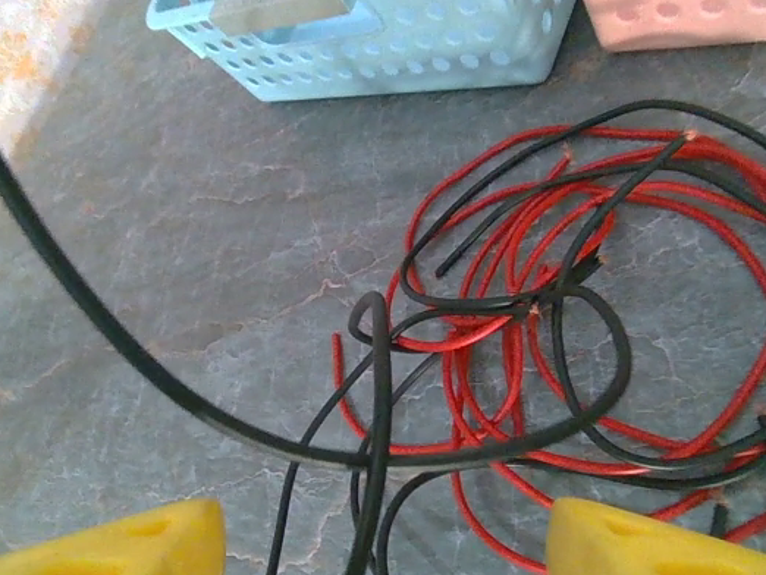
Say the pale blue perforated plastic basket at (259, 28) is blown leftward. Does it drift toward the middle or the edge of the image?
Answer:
The edge.
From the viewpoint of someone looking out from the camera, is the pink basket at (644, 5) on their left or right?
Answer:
Right.
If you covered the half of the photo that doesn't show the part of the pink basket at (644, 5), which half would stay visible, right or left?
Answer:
Right.
